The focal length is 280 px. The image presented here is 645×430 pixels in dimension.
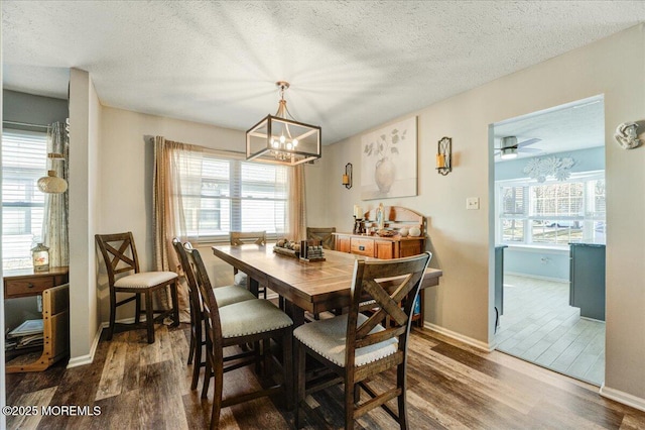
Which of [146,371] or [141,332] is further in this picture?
[141,332]

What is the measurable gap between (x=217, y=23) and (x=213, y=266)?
9.60 feet

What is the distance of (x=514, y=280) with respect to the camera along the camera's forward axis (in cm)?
559

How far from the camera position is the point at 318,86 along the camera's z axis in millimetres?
2736

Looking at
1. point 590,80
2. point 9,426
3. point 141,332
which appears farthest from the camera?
point 141,332

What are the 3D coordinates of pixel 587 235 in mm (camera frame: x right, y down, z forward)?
(4795, 374, 5156)

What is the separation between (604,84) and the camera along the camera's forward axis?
2.03 meters

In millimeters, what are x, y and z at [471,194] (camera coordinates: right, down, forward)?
(1455, -202, 2785)

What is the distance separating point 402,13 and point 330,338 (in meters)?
2.00

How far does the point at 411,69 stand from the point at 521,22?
0.78m

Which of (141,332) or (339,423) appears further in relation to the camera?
(141,332)

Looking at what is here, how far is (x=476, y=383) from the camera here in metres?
2.11

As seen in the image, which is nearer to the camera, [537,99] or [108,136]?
[537,99]

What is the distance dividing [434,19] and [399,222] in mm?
2175

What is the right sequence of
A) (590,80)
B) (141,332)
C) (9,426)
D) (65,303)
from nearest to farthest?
(9,426) < (590,80) < (65,303) < (141,332)

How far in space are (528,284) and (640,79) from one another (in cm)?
431

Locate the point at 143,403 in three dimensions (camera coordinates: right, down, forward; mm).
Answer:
(-1179, 1239, 1875)

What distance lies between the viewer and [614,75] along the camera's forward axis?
1.98 meters

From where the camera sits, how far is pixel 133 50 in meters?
2.17

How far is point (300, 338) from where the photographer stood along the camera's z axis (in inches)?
63.6

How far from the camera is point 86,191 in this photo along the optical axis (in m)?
2.40

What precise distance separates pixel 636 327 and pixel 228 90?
12.2 ft

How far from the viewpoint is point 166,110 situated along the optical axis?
11.0 feet
